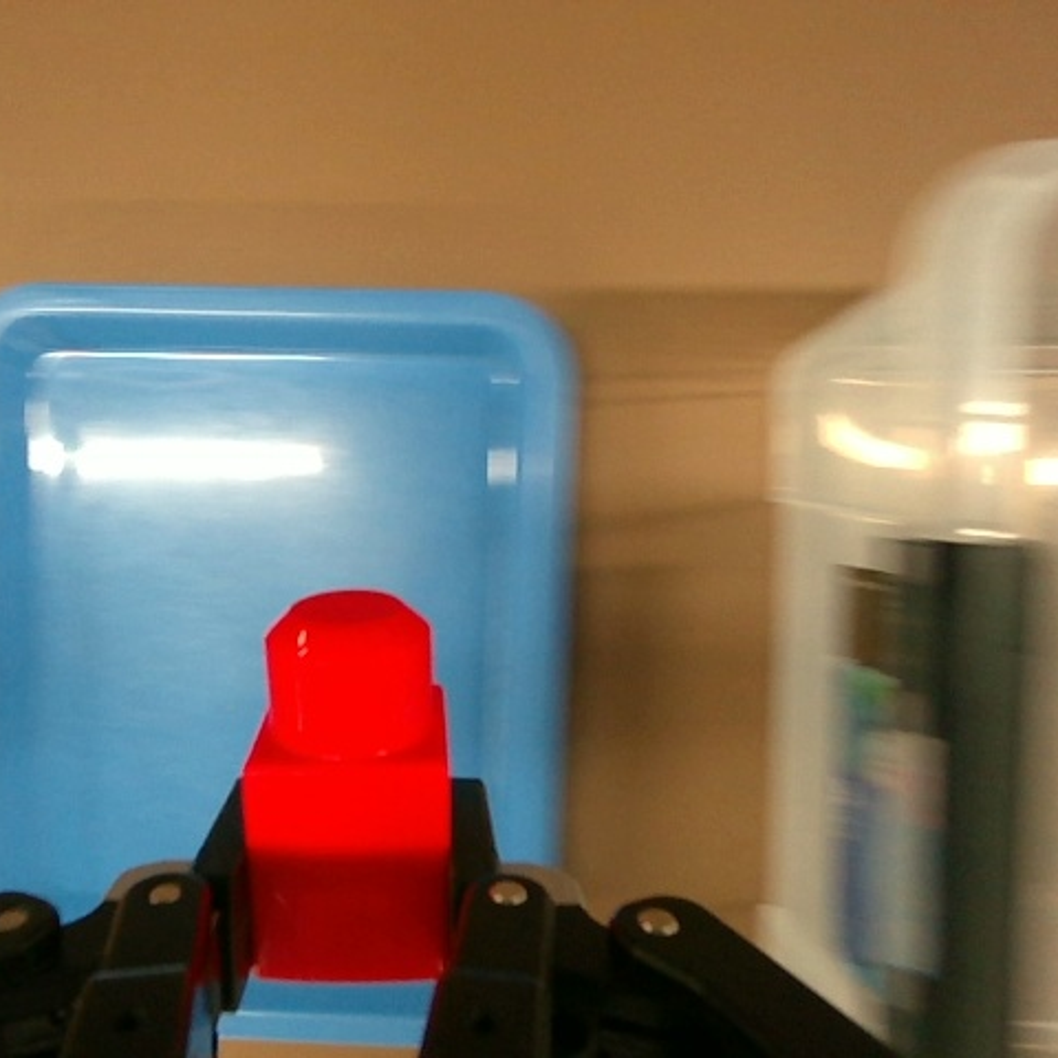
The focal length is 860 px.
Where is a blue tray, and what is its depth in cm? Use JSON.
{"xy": [186, 461], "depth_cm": 38.8}
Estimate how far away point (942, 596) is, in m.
0.221
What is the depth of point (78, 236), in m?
0.383
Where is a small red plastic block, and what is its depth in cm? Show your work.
Position in the image: (347, 783)
Opposite edges: (347, 591), (347, 979)
Size in pixels = 979 − 591 = 388 px
Real size ≈ 5.9 cm
Distance = focal length × real size / size in pixels = 860 × 5.9 / 388 = 13.1 cm
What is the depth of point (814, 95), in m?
0.374
